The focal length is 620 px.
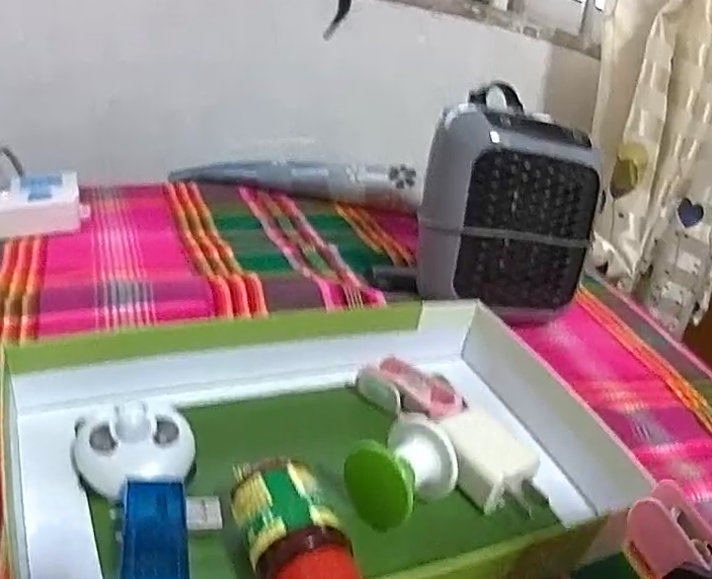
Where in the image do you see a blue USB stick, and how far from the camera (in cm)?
(156, 546), 17.6 cm

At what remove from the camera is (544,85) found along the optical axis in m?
0.83

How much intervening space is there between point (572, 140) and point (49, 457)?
13.01 inches

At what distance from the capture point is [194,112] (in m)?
0.65

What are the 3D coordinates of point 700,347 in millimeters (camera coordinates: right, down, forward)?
(649, 64, 1042)

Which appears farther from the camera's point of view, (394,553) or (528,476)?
(528,476)

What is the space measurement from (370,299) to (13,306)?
210mm

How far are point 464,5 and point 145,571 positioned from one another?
752 millimetres

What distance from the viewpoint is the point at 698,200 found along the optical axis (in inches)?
35.42

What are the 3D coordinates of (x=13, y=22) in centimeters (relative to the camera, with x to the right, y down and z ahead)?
(-31.4, -28.9, 52.1)

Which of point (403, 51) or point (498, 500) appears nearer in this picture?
point (498, 500)

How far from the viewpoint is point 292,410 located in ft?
0.90

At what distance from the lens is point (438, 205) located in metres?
0.36

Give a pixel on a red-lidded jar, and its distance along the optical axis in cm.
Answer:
[296, 529], 17.5 cm

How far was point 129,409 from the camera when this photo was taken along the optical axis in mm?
218

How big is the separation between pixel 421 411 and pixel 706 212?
0.86m

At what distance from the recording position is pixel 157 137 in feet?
2.10

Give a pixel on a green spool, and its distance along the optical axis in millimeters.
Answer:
(391,477), 211 millimeters

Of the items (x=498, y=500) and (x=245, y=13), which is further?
(x=245, y=13)

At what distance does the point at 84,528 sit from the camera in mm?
191
